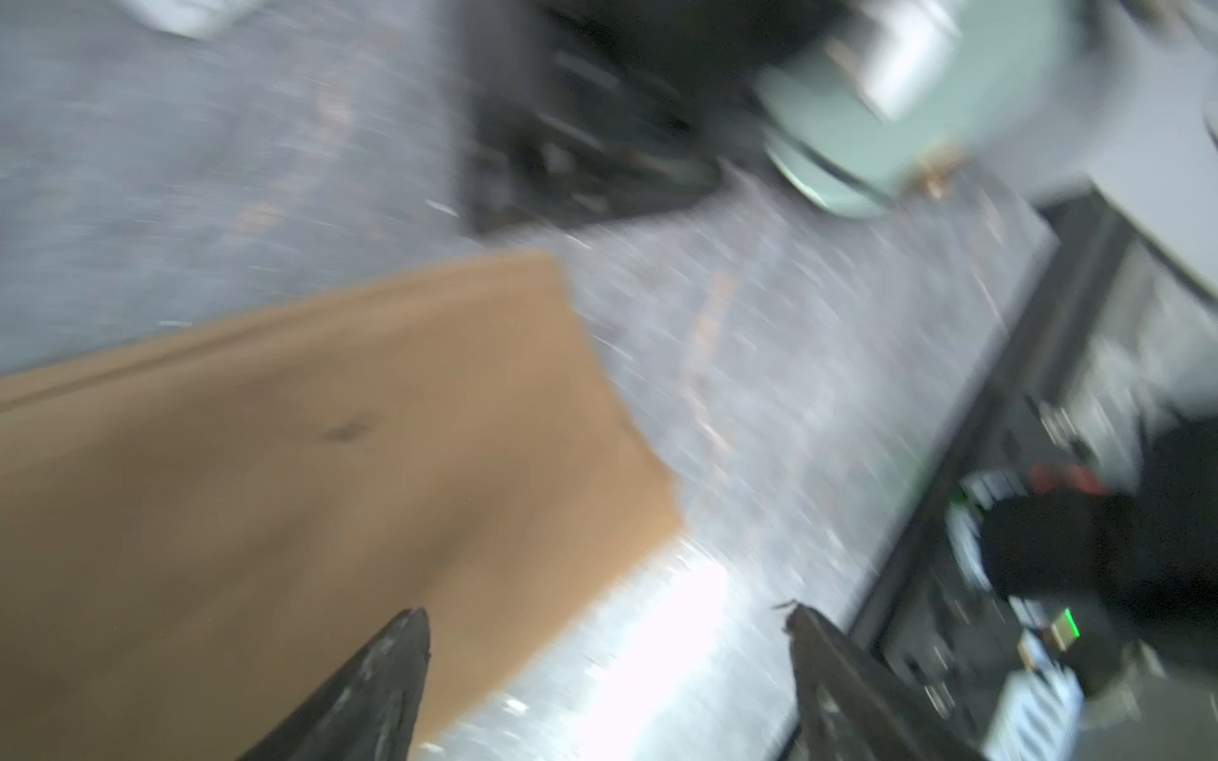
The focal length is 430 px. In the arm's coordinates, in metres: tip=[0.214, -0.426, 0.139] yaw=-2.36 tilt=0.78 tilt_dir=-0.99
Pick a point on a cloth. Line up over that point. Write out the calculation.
Cloth: pixel (273, 477)
Going straight down, the gripper lands at: (557, 564)
Gap right in the image ≈ -0.135 m
Gap up in the image ≈ 0.039 m
Image right, in the arm's axes = (cos(yaw), sin(yaw)) = (cos(-2.36), sin(-2.36)) = (-0.710, -0.704)
Image up, in the arm's axes = (-sin(yaw), cos(yaw)) = (0.704, -0.710)
Move = gap right × image right + gap up × image up = -0.135 × (-0.710, -0.704) + 0.039 × (0.704, -0.710) = (0.123, 0.067) m
Goal = tip + move = (0.214, -0.426) + (0.123, 0.067) = (0.337, -0.359) m
Distance to move = √(0.123² + 0.067²) = 0.140 m
Already lined up (within 0.02 m)? 0.140 ≥ 0.02, so no
